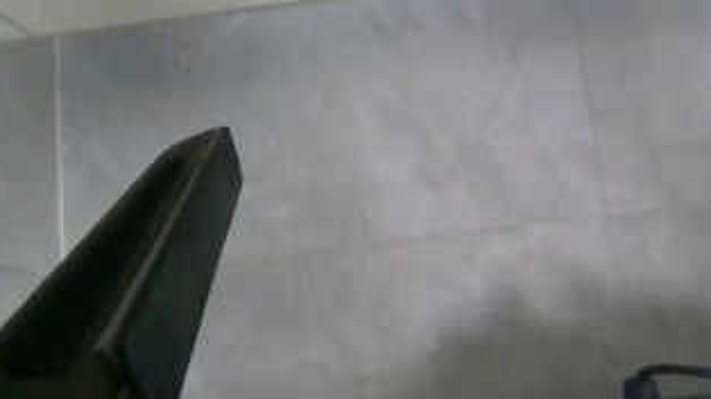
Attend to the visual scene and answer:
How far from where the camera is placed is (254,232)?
75.9 centimetres

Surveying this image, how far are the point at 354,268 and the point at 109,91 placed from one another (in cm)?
31.0

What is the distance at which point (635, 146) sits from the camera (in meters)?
0.722

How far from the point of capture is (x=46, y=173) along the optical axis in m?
0.768

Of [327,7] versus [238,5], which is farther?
[327,7]

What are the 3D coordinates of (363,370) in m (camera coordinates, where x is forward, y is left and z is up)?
(0.730, -0.009, -0.168)

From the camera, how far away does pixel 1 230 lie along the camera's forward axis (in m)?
0.696

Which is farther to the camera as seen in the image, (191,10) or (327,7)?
(327,7)

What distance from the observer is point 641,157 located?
72.0cm

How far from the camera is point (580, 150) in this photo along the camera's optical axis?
730mm

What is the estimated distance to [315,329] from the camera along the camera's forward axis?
29.18 inches

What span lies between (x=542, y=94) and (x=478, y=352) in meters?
0.271

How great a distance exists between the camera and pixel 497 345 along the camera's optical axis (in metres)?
0.714

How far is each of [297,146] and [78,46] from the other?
0.253 meters

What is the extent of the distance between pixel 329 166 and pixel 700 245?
38.5 cm

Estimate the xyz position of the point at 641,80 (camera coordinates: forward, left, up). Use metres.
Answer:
(0.729, -0.298, 0.124)

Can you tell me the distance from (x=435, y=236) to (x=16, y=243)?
38.9 cm

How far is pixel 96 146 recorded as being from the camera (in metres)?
0.783

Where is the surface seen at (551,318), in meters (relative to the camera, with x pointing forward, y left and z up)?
(0.710, -0.194, -0.118)

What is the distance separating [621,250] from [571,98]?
16.4 cm
